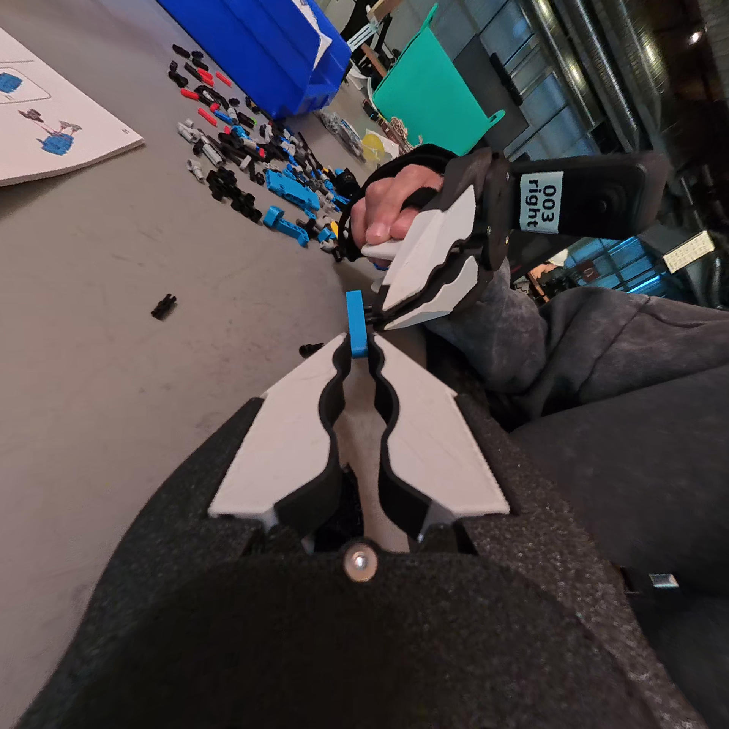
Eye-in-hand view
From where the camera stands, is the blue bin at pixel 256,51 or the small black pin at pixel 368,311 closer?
small black pin

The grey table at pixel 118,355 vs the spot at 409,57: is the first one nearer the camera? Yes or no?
yes

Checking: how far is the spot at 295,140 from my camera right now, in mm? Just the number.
389

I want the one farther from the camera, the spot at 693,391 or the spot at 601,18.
spot at 601,18

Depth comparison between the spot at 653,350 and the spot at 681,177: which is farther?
spot at 681,177

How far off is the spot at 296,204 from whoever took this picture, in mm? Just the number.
323

